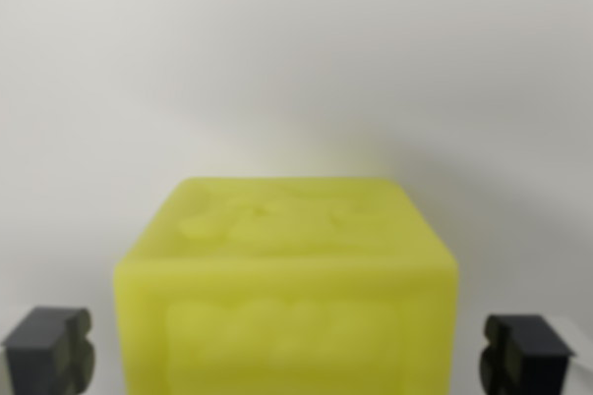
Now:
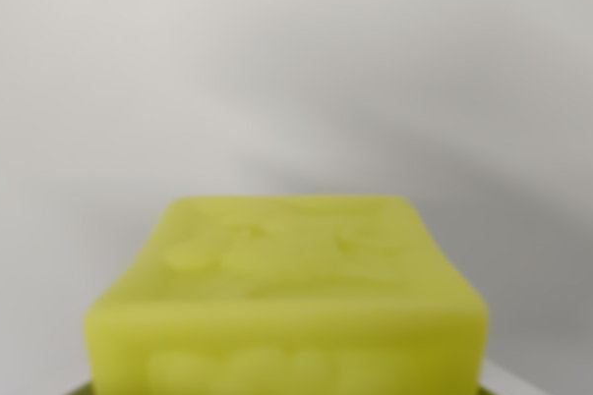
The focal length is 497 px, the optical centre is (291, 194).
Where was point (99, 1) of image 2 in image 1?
out of view
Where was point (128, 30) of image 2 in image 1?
[60, 20]
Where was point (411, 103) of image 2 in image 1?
[463, 121]
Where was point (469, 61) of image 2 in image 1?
[546, 62]
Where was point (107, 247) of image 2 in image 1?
hidden
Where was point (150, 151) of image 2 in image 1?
[99, 189]
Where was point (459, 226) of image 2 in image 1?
[524, 287]
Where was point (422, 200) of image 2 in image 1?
[474, 253]
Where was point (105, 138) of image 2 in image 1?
[35, 171]
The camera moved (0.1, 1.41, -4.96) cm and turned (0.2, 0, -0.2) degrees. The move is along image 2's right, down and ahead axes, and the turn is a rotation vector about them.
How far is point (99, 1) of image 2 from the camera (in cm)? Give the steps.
Same point in image 1: out of view, so can't triangulate
Depth by eye ≈ 16.3 cm
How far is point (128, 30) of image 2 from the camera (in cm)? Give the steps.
Same point in image 1: (60, 20)
Lens distortion: small
With the camera's turn undone = (60, 20) rotated by (-0.2, 0, 0.2) degrees = (61, 21)
Parallax in x = 61 − 128 = -67 px
Pixels from centre = 61 − 291 = -230 px
Depth = (focal length × move right − pixels from centre × move ahead) ÷ parallax = (497 × 0.1 − (-230) × (-4.96)) ÷ (-67) = (49.7 − 1140.8) ÷ (-67) = -1091.1 ÷ (-67) = 16.3 cm
